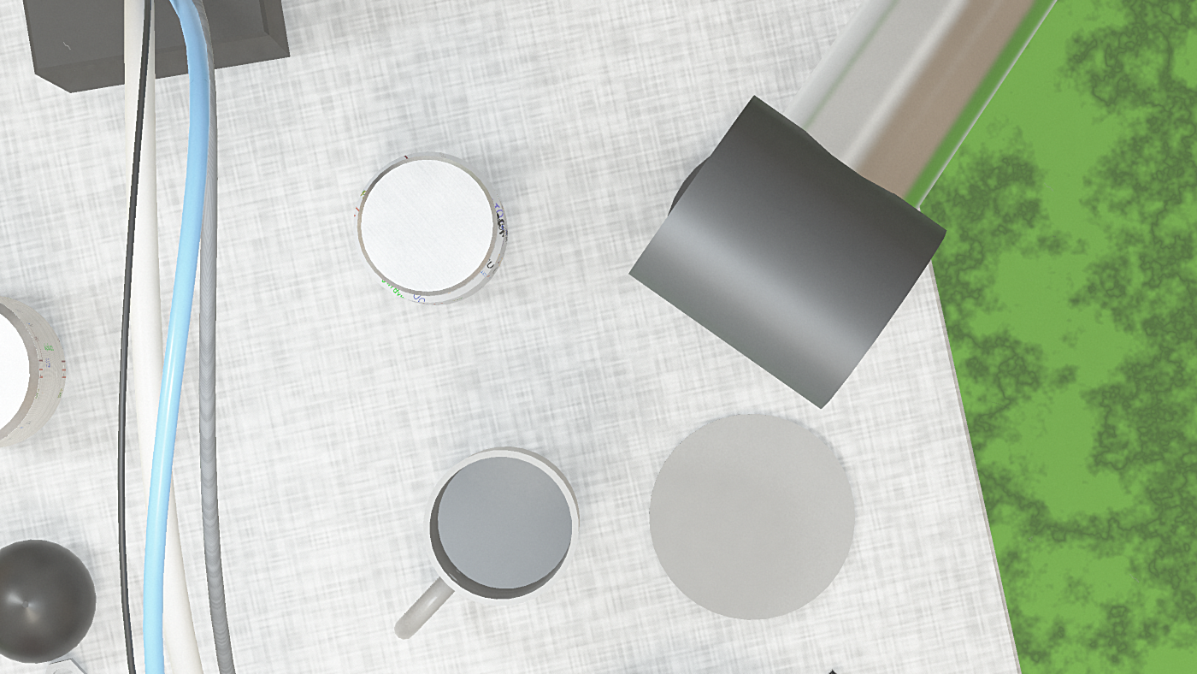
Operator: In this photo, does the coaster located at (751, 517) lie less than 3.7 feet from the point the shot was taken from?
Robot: nope
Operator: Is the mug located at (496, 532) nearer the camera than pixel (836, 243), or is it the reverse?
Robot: pixel (836, 243)
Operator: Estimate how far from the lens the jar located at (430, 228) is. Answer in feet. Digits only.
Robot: 6.6
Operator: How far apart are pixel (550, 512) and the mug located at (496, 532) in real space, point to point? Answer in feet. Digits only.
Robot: 0.1
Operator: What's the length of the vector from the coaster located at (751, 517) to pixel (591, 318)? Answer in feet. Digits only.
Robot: 0.4
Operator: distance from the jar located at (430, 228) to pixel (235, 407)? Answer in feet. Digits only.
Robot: 0.5
